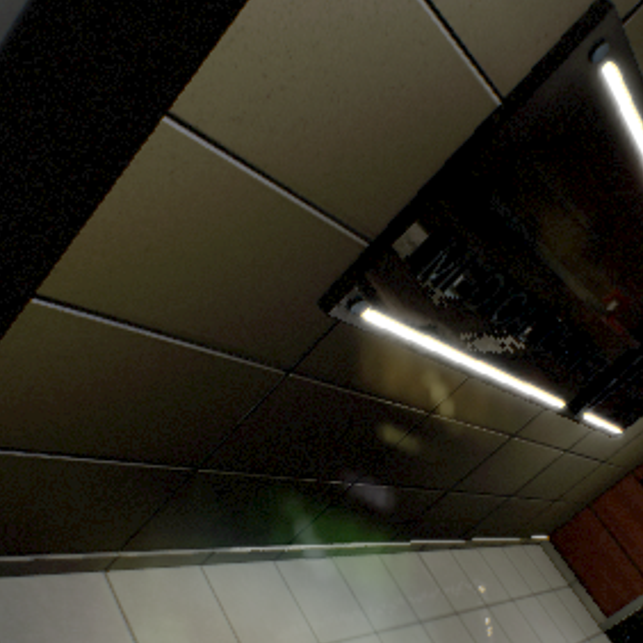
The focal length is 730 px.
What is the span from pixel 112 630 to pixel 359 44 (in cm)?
205

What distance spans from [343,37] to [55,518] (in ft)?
5.45

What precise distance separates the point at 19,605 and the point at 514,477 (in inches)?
125

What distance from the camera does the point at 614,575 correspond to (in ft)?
20.1

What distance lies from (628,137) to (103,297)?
163 cm

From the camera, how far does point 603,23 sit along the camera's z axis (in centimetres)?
191

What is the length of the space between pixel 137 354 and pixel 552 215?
138 cm

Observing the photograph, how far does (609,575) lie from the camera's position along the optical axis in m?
6.15

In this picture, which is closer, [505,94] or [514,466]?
[505,94]

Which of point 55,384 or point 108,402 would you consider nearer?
point 55,384

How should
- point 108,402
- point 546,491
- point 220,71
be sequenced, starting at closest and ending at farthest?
point 220,71 → point 108,402 → point 546,491

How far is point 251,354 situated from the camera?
2244mm

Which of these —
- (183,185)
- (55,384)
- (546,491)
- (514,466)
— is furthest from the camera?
(546,491)

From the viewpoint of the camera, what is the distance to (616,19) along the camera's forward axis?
1924 mm

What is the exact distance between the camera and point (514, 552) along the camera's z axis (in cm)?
594

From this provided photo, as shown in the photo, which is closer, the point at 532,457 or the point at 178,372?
the point at 178,372

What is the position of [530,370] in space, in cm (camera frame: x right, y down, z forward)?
(96, 24, 327)

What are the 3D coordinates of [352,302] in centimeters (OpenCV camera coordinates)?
(10, -4, 220)

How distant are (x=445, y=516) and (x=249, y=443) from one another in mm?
2269

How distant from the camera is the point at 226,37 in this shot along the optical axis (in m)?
1.52

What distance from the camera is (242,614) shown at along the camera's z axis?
3.03 meters

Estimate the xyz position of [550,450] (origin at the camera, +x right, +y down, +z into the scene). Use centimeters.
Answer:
(149, 85, 454)

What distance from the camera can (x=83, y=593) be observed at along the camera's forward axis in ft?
8.42
